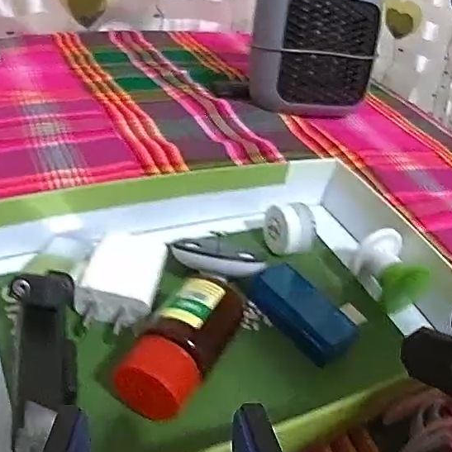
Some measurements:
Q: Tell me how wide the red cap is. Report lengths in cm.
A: About 2.6 cm across.
